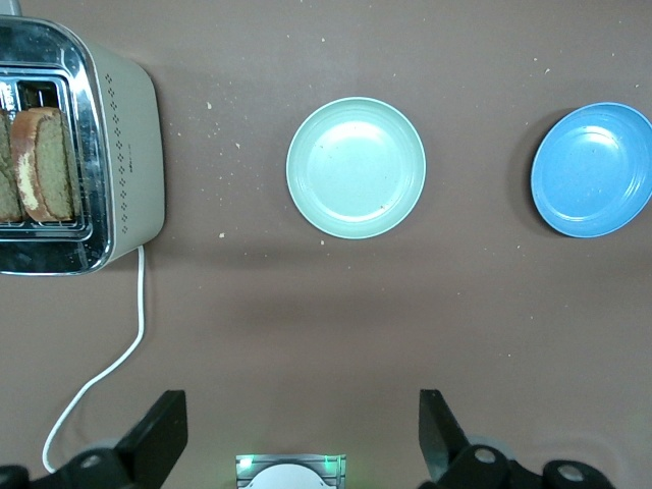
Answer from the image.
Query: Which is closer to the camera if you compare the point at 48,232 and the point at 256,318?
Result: the point at 48,232
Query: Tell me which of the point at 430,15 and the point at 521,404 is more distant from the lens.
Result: the point at 521,404
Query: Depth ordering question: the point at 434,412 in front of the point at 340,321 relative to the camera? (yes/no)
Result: yes
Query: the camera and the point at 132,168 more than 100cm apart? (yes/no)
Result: no
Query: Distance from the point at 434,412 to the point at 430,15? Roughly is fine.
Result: 56cm
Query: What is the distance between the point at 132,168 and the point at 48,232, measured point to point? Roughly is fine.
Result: 11cm
